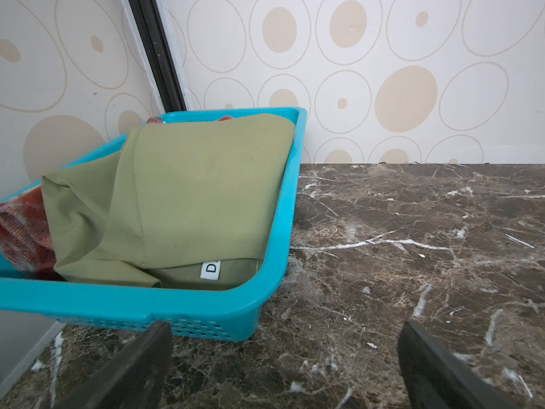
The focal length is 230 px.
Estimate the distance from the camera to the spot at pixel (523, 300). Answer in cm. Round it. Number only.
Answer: 20
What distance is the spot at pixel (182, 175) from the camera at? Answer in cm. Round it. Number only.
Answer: 21
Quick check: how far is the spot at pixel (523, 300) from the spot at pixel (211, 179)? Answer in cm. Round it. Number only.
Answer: 31
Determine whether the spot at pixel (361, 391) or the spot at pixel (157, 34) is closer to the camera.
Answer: spot at pixel (361, 391)
